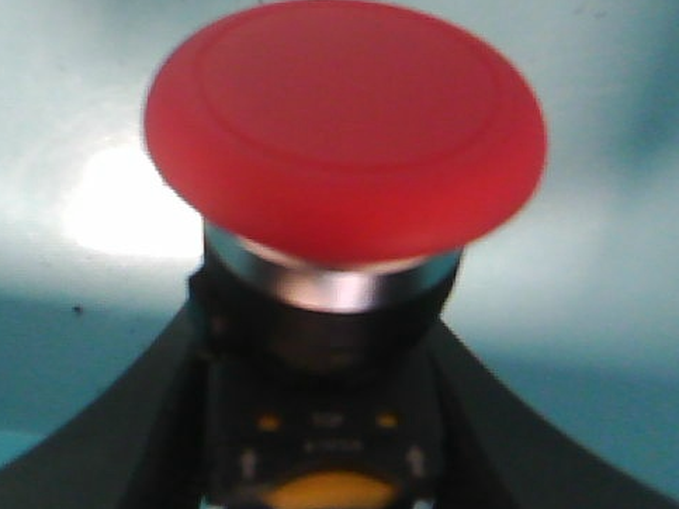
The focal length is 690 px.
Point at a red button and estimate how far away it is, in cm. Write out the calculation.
Position in the image: (338, 130)
Endpoints: (146, 131), (543, 131)
Span in pixels = 543 − 146 = 397 px
True span ≈ 4.2 cm
Distance from the camera = focal length × true span ÷ span in pixels = 690 × 4.2 ÷ 397 = 7.3 cm
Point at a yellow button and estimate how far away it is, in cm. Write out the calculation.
Position in the image: (322, 491)
Endpoints: (263, 495), (395, 490)
Span in pixels = √((395 − 263)² + (495 − 490)²) = 132 px
True span ≈ 1.5 cm
Distance from the camera = focal length × true span ÷ span in pixels = 690 × 1.5 ÷ 132 = 7.8 cm
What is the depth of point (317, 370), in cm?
8.1
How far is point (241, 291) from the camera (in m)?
0.08
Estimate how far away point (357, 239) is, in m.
0.07
